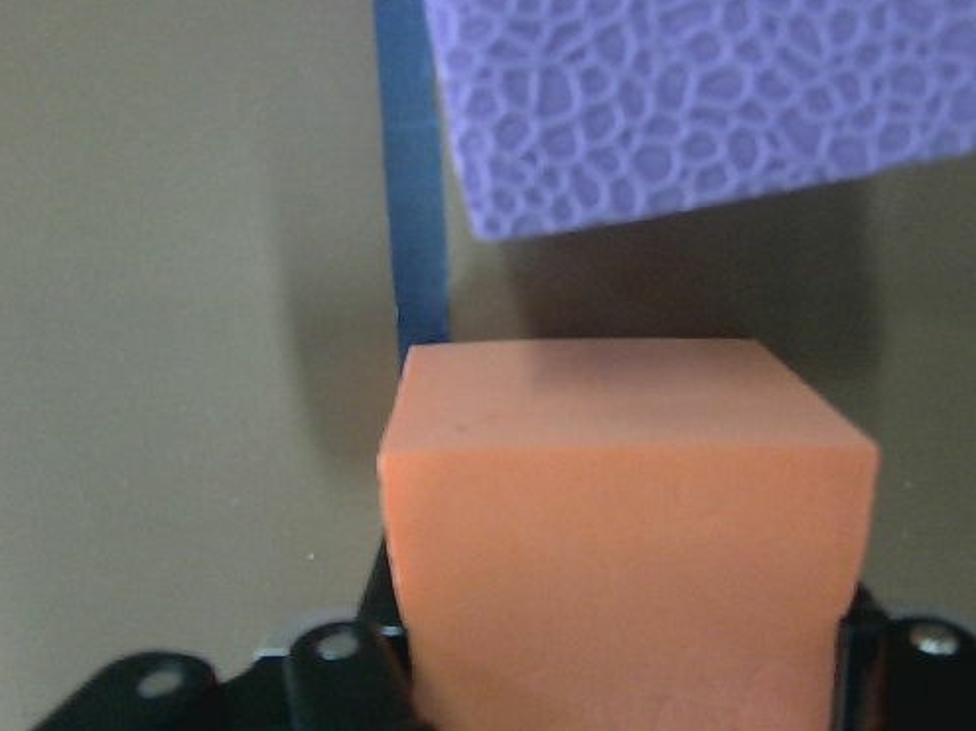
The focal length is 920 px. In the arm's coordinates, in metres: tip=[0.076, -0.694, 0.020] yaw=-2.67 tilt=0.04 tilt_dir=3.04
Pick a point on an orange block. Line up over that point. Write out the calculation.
Orange block: at (626, 519)
Where the gripper would land: (601, 553)
Gap right in the image ~ 0.000 m
Gap up in the image ~ 0.025 m
Image right, in the arm's axes = (cos(yaw), sin(yaw)) = (cos(-2.67), sin(-2.67)) = (-0.891, -0.454)
Image up, in the arm's axes = (-sin(yaw), cos(yaw)) = (0.454, -0.891)
Move = gap right * image right + gap up * image up = 0.000 * (-0.891, -0.454) + 0.025 * (0.454, -0.891) = (0.011, -0.022) m
New position = tip + move = (0.076, -0.694) + (0.011, -0.022) = (0.087, -0.716) m
Length of the move = sqrt(0.011**2 + (-0.022)**2) = 0.025 m
Lined up before moving (within 0.02 m)? 0.025 >= 0.02, so no
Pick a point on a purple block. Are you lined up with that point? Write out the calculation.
Purple block: at (669, 36)
Where the gripper would land: (601, 553)
Gap right in the image ~ 0.004 m
Gap up in the image ~ 0.082 m
Image right, in the arm's axes = (cos(yaw), sin(yaw)) = (cos(-2.67), sin(-2.67)) = (-0.891, -0.454)
Image up, in the arm's axes = (-sin(yaw), cos(yaw)) = (0.454, -0.891)
Move = gap right * image right + gap up * image up = 0.004 * (-0.891, -0.454) + 0.082 * (0.454, -0.891) = (0.034, -0.075) m
New position = tip + move = (0.076, -0.694) + (0.034, -0.075) = (0.110, -0.769) m
Length of the move = sqrt(0.034**2 + (-0.075)**2) = 0.082 m
Lined up (within 0.02 m)? 0.082 >= 0.02, so no
